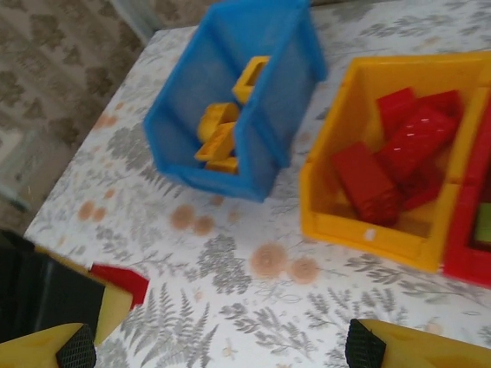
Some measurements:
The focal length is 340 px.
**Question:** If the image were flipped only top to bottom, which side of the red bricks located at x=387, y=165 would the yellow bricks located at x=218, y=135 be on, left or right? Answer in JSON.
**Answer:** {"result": "left"}

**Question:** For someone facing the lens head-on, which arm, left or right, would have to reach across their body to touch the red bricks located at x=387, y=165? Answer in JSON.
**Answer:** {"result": "right"}

